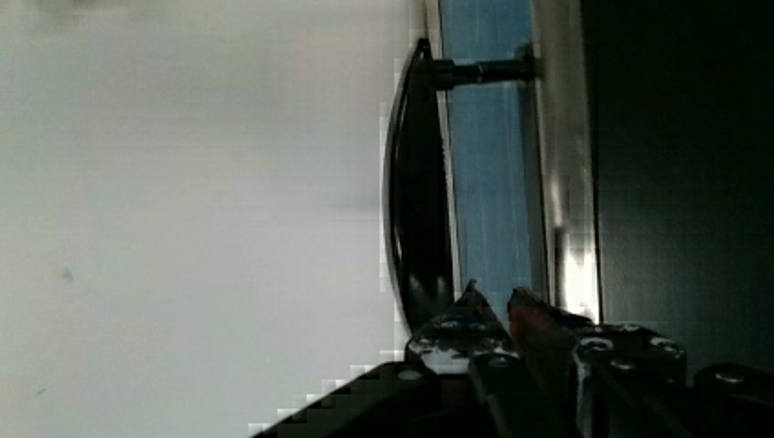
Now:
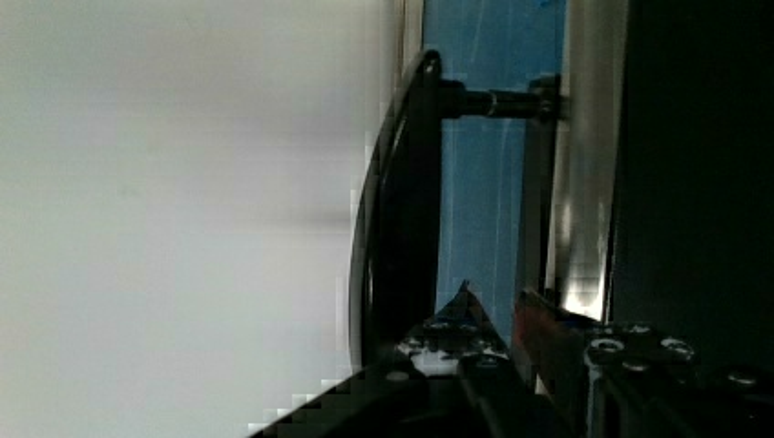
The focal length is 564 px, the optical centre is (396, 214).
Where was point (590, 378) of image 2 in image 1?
on the gripper
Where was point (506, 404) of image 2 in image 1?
on the gripper
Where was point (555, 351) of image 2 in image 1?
on the gripper
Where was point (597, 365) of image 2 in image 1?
on the gripper
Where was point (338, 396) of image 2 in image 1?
on the gripper
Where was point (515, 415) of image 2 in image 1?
on the gripper
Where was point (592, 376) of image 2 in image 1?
on the gripper
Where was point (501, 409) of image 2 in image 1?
on the gripper
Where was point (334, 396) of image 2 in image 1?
on the gripper
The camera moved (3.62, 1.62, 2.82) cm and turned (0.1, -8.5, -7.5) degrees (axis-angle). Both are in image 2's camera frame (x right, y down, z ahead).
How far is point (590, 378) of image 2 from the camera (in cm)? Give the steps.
Same point in image 1: it moves with the camera, so can't triangulate
Depth by eye ≈ 11.8 cm
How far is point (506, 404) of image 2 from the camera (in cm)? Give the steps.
Same point in image 1: it moves with the camera, so can't triangulate
Depth by eye ≈ 8.7 cm
